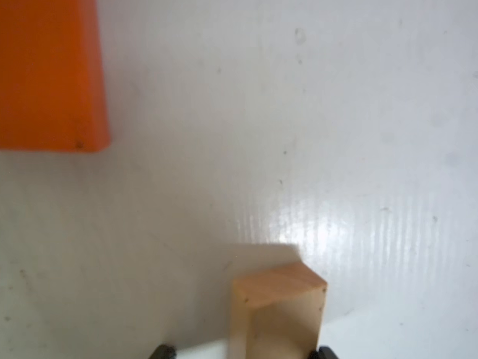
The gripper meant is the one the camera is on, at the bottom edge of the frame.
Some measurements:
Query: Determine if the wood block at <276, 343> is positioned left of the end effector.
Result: No
